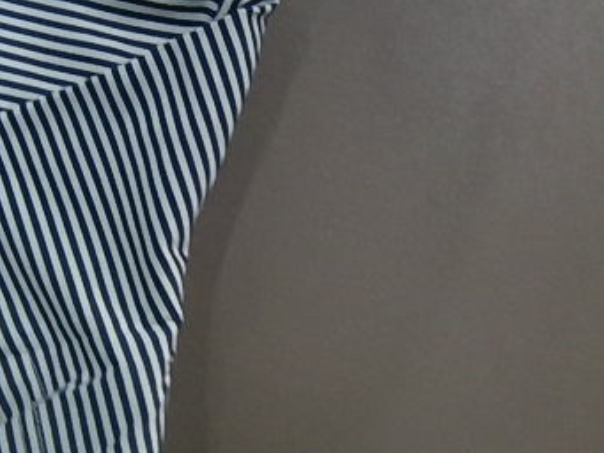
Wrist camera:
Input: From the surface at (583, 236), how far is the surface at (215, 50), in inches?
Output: 6.7 inches
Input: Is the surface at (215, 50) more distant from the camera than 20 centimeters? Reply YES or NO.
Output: YES
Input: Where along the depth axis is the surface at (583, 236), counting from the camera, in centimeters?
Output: 35.0 centimeters
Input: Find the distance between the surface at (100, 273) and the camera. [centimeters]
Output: 33.2 centimeters
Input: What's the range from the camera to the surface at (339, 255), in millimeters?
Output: 347 millimeters
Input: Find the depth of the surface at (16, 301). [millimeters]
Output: 333 millimeters
